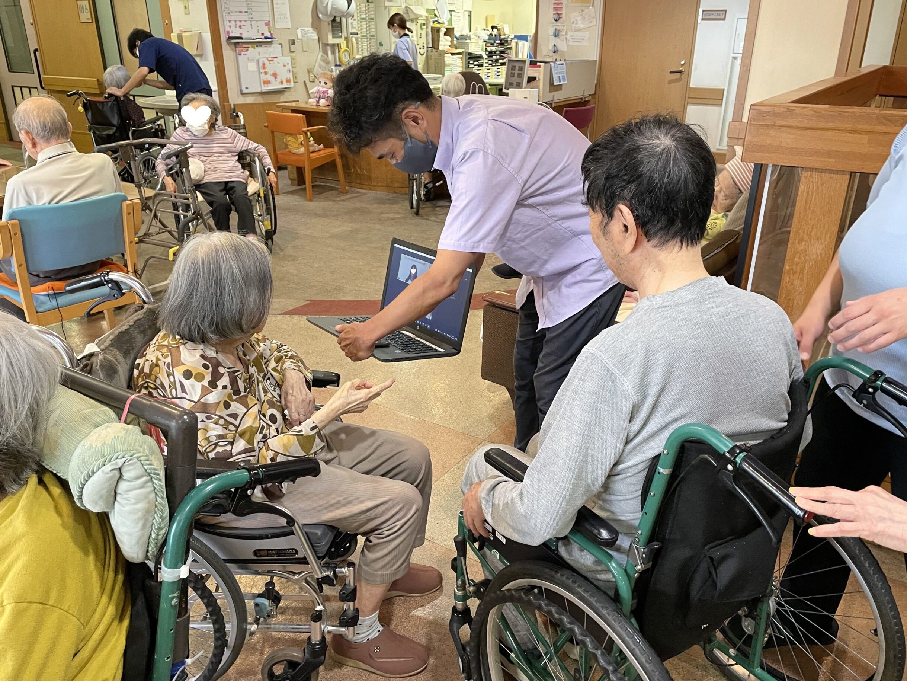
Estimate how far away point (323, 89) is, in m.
7.371
